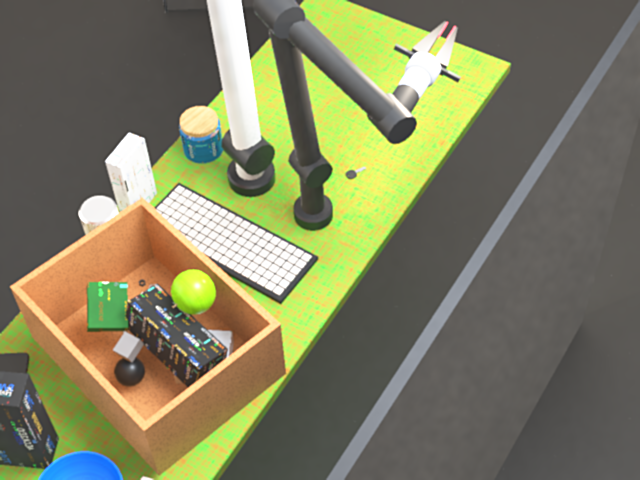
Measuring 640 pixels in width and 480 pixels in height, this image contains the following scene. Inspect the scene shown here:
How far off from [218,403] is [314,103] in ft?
2.69

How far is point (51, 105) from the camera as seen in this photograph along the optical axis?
3734 mm

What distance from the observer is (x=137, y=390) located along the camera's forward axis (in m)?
2.08

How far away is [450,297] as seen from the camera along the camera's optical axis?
1.65m

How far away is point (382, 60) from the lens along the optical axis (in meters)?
2.59

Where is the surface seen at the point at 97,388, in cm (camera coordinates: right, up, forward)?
(-38.5, -25.7, 194.3)

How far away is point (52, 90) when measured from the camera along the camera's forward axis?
3.78 metres

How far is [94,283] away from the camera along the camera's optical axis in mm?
2068

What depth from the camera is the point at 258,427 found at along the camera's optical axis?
9.791 ft

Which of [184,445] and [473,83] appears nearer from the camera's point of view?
[184,445]

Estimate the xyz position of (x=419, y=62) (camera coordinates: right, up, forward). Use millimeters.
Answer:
(179, 319, 2018)

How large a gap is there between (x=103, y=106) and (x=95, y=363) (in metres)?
1.77

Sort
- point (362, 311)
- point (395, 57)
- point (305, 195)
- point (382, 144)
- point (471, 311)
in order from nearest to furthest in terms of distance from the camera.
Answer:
point (471, 311), point (305, 195), point (382, 144), point (395, 57), point (362, 311)

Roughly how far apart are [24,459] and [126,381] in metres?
0.22

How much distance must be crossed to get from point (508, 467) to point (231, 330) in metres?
1.07

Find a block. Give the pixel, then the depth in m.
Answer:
(128,347), 2.032 m

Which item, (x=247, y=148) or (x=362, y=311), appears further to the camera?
(x=362, y=311)

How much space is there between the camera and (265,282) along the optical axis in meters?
2.20

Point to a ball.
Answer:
[129,372]
